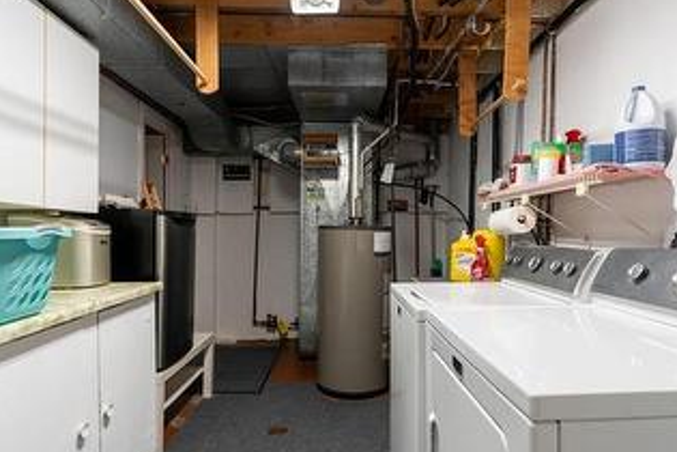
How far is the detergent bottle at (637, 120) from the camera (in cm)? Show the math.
Edges: (641, 84), (640, 165)
Actual size ≈ 25.3 cm
Size in pixels = √((641 − 640)² + (165 − 84)²) = 81 px
Focal length ≈ 450 px
Distance = focal length × actual size ÷ size in pixels = 450 × 25.3 ÷ 81 = 140.6 cm
